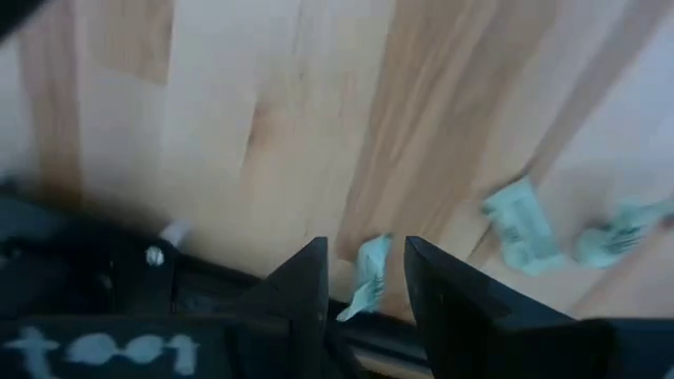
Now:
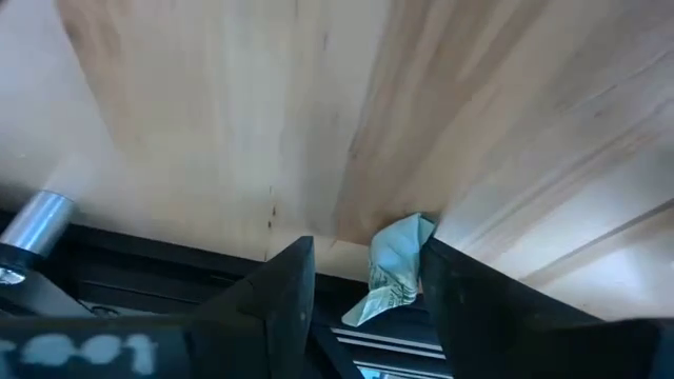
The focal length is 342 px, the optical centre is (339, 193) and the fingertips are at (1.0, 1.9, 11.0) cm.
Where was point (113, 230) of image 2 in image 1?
[199, 256]
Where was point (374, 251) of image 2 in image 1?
[359, 260]
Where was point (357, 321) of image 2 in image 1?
[346, 317]
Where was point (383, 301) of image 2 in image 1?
[365, 298]
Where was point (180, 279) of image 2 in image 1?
[232, 290]
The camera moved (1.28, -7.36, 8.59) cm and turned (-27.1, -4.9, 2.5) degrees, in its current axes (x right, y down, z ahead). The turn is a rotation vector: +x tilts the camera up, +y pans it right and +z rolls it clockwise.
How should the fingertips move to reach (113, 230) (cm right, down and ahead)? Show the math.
Match in image 1: (199, 256)
Lens distortion: small
With the camera's turn undone = (199, 256) rotated by (27.1, 4.9, -2.5) degrees = (229, 97)
Parallax in y = 97 - 230 = -133 px
Pixels from centre = 97 - 193 = -96 px
Depth = (focal length * move down - pixels from centre * move ahead) / parallax = (342 * (-7.36) - (-96) * 8.59) / (-133) = (-2517.12 - (-824.64)) / (-133) = -1692.48 / (-133) = 12.7 cm
Right of the camera = (x - centre x) * depth / focal length = (113 - 339) * 12.7 / 342 = -8.4 cm
Down from the camera = (y - centre y) * depth / focal length = (230 - 193) * 12.7 / 342 = 1.4 cm
Offset = (right, down, depth) - fingertips = (-8.4, 1.4, 12.7) - (1.0, 1.9, 11.0) = (-9.4, -0.5, 1.7) cm
Between the fingers? no
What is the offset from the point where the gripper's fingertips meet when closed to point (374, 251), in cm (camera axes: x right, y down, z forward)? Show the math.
Match in image 1: (359, 260)
Lens distortion: small
With the camera's turn undone = (359, 260) rotated by (27.1, 4.9, -2.5) degrees = (389, 93)
Parallax in y = 93 - 251 = -158 px
Pixels from centre = 93 - 193 = -100 px
Depth = (focal length * move down - pixels from centre * move ahead) / parallax = (342 * (-7.36) - (-100) * 8.59) / (-158) = (-2517.12 - (-859)) / (-158) = -1658.12 / (-158) = 10.5 cm
Right of the camera = (x - centre x) * depth / focal length = (374 - 339) * 10.5 / 342 = 1.1 cm
Down from the camera = (y - centre y) * depth / focal length = (251 - 193) * 10.5 / 342 = 1.8 cm
Offset = (right, down, depth) - fingertips = (1.1, 1.8, 10.5) - (1.0, 1.9, 11.0) = (0.1, -0.1, -0.5) cm
Between the fingers? yes
